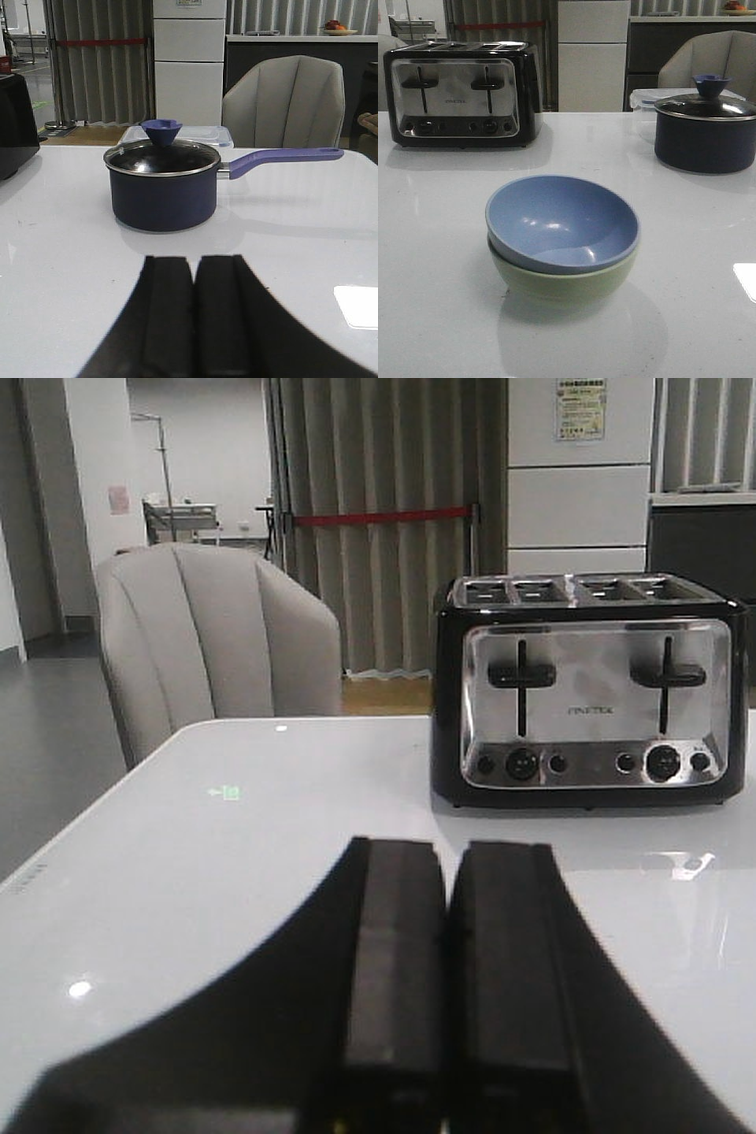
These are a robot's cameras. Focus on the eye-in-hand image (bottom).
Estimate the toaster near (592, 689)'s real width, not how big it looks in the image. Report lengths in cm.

25.1 cm

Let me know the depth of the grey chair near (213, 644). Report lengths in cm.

162.0 cm

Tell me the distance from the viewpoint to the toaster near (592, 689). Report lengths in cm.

62.2 cm

